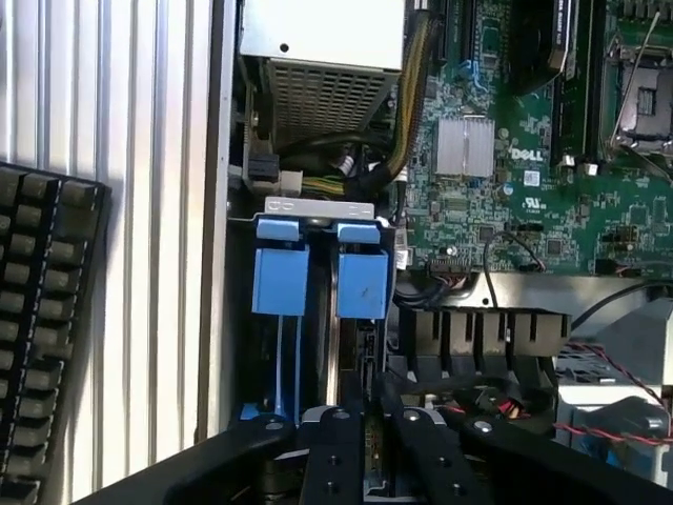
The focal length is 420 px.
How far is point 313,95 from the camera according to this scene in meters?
0.189

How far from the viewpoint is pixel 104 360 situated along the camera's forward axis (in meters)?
0.315

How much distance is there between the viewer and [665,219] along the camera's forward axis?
34.1 centimetres

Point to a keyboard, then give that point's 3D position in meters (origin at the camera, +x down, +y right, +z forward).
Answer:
(42, 338), at (0.054, -0.197, 0.275)

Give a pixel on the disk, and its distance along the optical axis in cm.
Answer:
[363,283], 17.0 cm

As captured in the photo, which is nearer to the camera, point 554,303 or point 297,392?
point 297,392

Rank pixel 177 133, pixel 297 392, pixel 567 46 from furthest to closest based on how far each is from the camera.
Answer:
pixel 177 133, pixel 567 46, pixel 297 392

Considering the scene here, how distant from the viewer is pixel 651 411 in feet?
0.630

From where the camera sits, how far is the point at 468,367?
241 mm

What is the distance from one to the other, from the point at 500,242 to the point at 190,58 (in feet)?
0.913

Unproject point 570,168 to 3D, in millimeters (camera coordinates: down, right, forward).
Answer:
(-70, 185, 323)

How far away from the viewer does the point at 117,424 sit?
1.046ft

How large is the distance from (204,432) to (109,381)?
0.689ft

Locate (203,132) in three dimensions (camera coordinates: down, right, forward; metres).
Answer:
(-0.096, -0.102, 0.317)

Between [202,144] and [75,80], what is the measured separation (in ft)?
0.338

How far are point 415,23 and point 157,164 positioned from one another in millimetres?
209

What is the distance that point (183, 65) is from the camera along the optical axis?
1.030 ft

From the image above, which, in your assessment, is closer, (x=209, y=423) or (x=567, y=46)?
(x=209, y=423)

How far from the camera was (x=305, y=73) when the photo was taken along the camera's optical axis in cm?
16.6
